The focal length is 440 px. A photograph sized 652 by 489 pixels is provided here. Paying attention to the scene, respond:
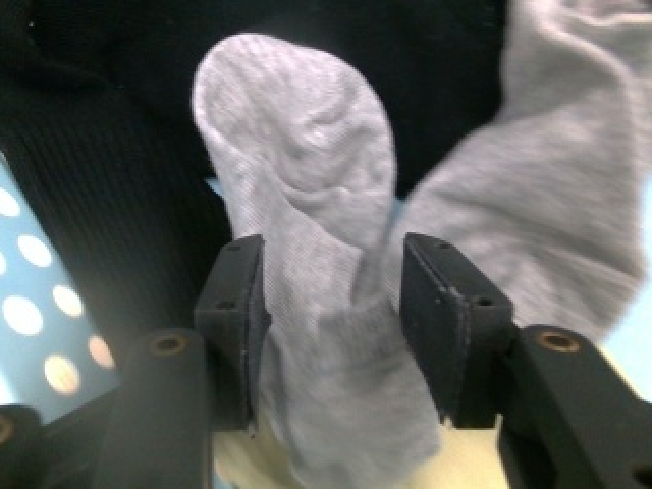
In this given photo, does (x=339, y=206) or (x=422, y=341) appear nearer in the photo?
(x=422, y=341)

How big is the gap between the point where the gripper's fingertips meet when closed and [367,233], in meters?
0.015

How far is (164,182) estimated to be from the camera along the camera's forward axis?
5.29 inches

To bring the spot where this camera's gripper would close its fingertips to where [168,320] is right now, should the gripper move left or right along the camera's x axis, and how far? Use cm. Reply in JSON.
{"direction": "left", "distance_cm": 4.5}

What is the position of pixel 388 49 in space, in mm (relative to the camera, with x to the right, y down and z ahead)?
(19, -61, 139)

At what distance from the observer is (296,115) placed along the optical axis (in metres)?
0.120

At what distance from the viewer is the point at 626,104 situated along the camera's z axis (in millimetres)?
96

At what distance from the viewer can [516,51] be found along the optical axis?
0.355 feet

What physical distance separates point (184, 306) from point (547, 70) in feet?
0.361

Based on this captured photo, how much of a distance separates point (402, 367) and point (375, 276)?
25 mm

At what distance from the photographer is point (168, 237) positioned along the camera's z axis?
130 mm

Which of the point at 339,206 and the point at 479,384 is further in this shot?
the point at 339,206

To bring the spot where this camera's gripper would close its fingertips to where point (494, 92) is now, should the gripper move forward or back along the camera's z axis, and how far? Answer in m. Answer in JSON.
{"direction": "forward", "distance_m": 0.021}

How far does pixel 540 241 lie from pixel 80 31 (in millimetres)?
150

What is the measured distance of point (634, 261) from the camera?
0.364ft

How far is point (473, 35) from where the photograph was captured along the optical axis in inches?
5.22

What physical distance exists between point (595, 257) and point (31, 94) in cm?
15.8

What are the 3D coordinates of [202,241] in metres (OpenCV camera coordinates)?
(-0.038, -0.001, 0.135)

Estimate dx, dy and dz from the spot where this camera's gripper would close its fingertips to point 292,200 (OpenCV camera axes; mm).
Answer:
(-10, -18, 8)

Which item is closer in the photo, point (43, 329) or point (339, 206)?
point (43, 329)

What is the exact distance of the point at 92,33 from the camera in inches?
5.31

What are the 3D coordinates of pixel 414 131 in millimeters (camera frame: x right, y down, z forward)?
(28, -36, 142)

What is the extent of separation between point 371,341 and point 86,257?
0.255 feet

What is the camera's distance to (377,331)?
0.109 meters

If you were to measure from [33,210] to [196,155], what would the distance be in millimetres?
53

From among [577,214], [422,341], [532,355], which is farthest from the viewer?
[577,214]

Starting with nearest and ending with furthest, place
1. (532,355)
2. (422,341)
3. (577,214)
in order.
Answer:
1. (532,355)
2. (422,341)
3. (577,214)
